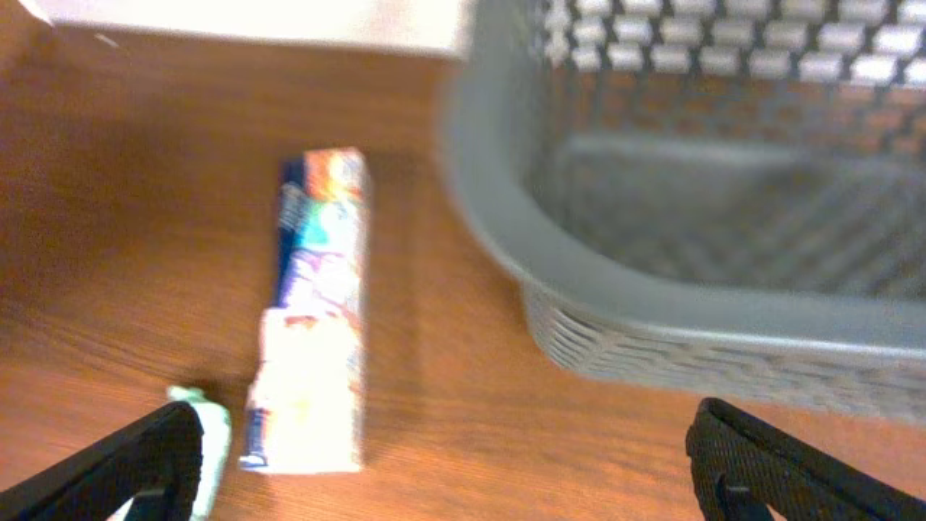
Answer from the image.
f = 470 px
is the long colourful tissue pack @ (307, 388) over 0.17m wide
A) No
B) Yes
A)
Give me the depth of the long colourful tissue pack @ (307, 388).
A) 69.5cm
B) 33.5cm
B)
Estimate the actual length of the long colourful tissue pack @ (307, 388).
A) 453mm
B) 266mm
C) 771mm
B)
